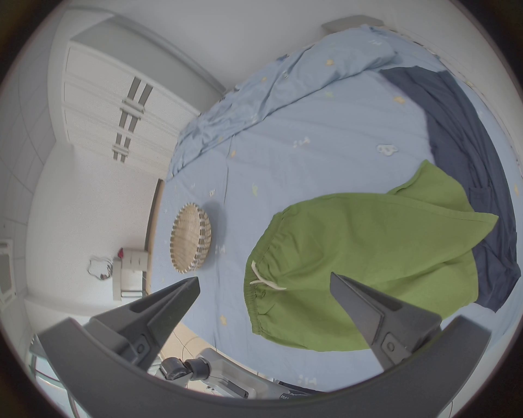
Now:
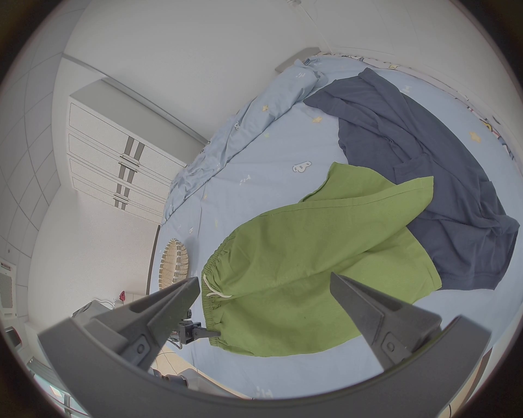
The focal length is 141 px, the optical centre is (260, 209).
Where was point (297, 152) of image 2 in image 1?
[379, 129]
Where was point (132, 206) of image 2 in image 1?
[132, 159]
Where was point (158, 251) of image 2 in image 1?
[163, 210]
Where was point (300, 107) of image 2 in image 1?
[374, 76]
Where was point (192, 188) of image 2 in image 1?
[212, 140]
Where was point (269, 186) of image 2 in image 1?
[342, 159]
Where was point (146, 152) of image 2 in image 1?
[153, 96]
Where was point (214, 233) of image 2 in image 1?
[252, 203]
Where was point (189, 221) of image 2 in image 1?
[208, 181]
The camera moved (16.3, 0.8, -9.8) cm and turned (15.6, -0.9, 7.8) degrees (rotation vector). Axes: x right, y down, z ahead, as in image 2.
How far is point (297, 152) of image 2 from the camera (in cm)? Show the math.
Match in image 1: (379, 129)
Lens distortion: too large to triangulate
Depth by eye ~ 39.5 cm
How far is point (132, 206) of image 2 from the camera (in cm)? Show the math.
Match in image 1: (132, 159)
Lens distortion: too large to triangulate
Depth by eye ~ 168.1 cm
